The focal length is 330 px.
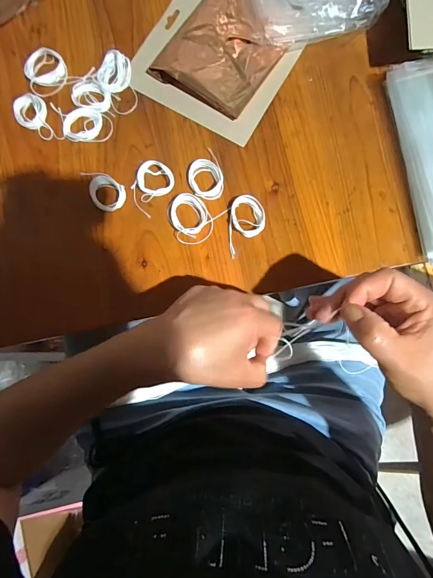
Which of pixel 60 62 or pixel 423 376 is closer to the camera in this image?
pixel 423 376

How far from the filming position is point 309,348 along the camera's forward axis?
1.640 feet

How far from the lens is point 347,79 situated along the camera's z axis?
0.37m

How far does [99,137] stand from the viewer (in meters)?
0.37

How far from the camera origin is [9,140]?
368 millimetres

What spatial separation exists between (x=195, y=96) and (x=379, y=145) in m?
0.21

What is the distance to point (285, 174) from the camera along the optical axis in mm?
357

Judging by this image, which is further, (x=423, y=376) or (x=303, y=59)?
(x=303, y=59)

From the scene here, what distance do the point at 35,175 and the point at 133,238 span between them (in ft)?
0.43

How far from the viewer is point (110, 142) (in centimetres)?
36.7

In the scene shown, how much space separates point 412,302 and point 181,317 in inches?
6.51

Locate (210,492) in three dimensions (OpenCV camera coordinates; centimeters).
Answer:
(-0.5, 16.7, 27.2)

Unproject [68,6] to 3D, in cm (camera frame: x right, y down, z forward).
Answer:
(-17.3, -33.0, 38.6)

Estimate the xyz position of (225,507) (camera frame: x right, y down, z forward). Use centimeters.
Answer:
(0.7, 17.1, 25.9)

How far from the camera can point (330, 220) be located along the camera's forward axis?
0.35 metres

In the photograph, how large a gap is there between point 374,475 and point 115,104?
22.26 inches

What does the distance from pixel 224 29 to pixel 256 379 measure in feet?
1.22

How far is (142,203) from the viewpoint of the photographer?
14.00 inches

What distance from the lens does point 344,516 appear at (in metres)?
0.26

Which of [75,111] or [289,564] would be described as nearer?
[289,564]

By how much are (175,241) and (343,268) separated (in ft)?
0.58
